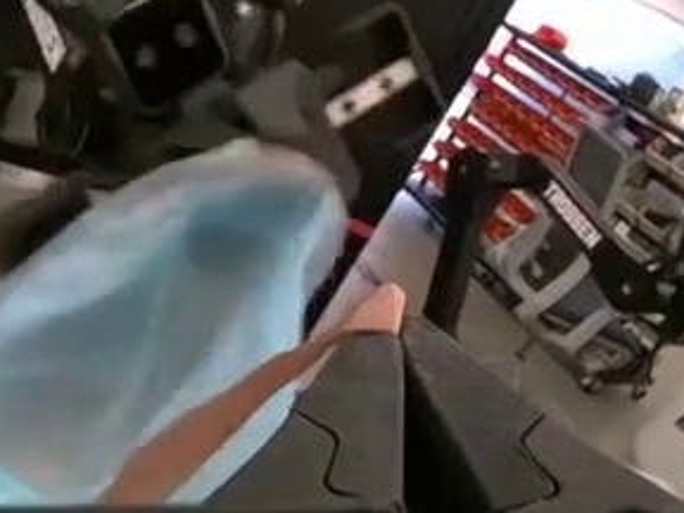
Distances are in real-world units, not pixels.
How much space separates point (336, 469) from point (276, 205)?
165 millimetres

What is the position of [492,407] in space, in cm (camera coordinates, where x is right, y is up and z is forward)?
(1.5, -1.5, 7.6)

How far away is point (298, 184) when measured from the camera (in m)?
0.23

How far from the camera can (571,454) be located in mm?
67

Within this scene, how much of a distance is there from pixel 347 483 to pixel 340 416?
0.01 m

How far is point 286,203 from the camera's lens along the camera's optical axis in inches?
8.86

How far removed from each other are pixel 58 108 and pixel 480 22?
1.415 feet

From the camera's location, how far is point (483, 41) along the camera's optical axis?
0.72 meters

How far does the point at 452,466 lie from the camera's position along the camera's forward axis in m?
0.07

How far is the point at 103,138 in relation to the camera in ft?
1.30

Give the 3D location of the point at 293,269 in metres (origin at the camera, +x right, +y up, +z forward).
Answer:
(-0.014, -0.004, 0.221)

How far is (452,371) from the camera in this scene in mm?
85

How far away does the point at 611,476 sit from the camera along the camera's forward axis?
0.06 m

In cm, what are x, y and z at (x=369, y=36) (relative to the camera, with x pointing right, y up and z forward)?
(1.2, 9.5, 32.7)

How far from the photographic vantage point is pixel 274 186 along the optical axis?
0.23 metres
